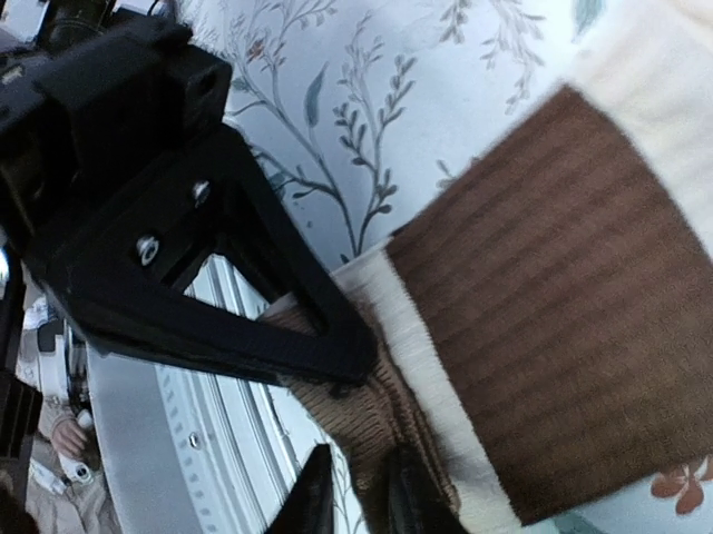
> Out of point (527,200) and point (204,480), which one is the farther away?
Point (204,480)
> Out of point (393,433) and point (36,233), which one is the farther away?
Point (393,433)
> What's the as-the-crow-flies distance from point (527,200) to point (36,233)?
Around 0.112m
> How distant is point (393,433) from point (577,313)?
Around 0.053m
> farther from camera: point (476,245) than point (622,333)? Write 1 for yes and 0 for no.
1
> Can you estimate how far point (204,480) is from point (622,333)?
Around 0.218m
